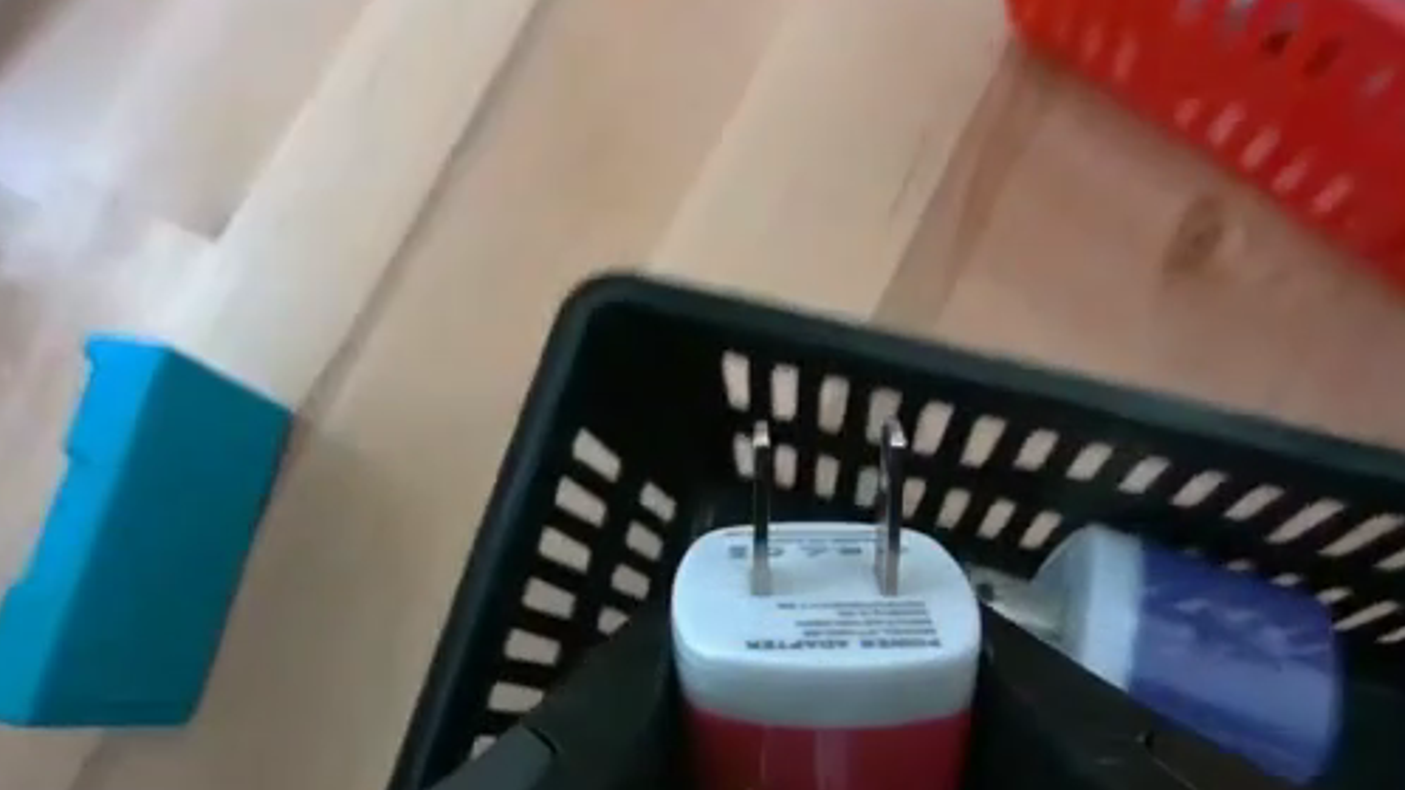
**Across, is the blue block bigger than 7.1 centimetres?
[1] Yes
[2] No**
[2]

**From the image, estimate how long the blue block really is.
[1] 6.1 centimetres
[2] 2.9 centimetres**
[1]

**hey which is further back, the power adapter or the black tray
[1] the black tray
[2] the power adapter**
[1]

